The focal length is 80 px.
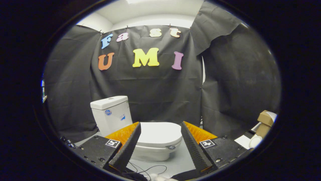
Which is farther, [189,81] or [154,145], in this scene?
[189,81]

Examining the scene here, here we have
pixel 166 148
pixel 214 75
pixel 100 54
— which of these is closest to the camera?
pixel 166 148

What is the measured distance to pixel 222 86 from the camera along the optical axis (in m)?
0.65

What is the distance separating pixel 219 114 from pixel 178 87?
0.75 meters

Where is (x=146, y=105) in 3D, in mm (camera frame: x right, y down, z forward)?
(-259, 244, 1217)

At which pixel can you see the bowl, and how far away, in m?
[152, 151], 0.387 m

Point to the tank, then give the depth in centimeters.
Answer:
[111,113], 43.7 centimeters

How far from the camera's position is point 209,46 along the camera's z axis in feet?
2.23

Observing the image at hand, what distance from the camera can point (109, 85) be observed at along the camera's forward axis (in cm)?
105.6

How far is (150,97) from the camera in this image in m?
1.20

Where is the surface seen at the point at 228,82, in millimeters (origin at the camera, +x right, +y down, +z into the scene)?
(601, -100, 545)

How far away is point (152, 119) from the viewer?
1.27m

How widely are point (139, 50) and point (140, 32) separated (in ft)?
1.49

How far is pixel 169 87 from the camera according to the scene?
120.4 centimetres

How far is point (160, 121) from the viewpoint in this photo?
127.5 centimetres

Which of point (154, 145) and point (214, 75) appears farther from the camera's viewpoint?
point (214, 75)

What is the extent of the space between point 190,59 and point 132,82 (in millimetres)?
954

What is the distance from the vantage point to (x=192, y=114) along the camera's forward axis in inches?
44.08

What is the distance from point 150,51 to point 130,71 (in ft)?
1.45

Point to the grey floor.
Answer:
[179,161]
